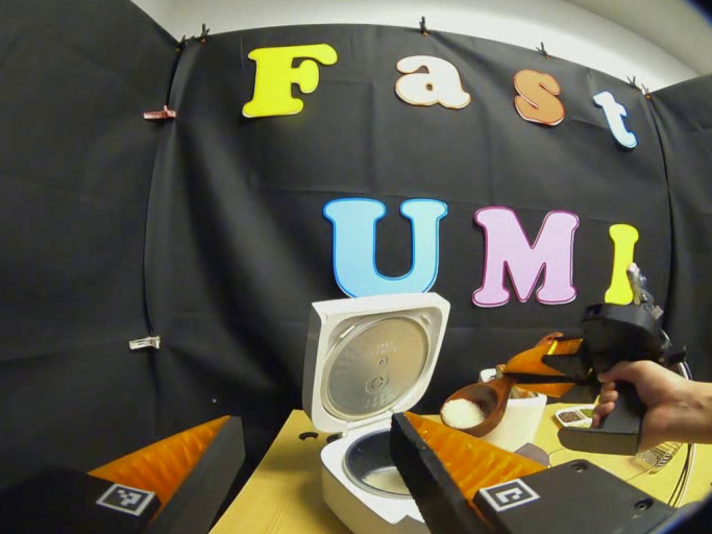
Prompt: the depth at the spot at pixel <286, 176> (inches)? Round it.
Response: about 33in

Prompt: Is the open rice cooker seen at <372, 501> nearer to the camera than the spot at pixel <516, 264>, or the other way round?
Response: the open rice cooker seen at <372, 501>

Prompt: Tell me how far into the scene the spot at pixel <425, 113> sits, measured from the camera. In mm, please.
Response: about 863mm

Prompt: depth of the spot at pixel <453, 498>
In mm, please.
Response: about 74mm

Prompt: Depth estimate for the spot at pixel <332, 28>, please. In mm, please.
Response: about 849mm

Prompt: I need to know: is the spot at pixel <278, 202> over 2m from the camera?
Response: nope

